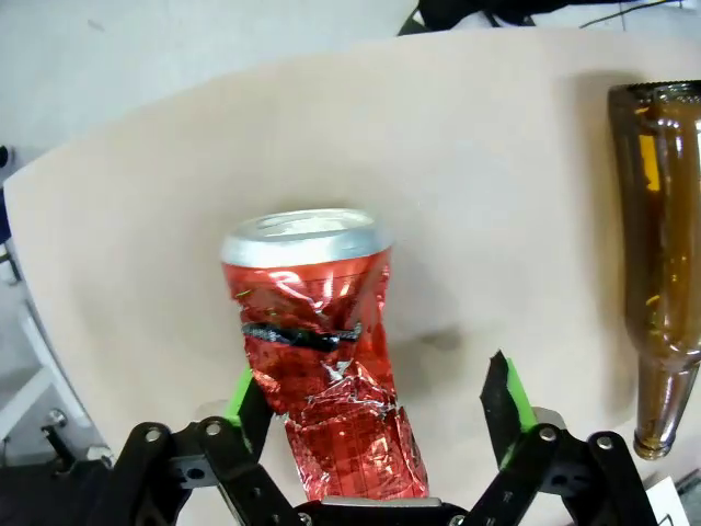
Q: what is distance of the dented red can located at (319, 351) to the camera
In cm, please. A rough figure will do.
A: 11 cm
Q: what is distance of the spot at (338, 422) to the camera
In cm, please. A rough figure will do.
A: 12 cm
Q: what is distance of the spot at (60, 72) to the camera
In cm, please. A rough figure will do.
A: 81 cm
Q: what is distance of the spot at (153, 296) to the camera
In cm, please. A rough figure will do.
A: 15 cm
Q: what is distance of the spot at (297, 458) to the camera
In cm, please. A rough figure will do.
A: 13 cm
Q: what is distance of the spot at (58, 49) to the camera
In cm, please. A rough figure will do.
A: 79 cm
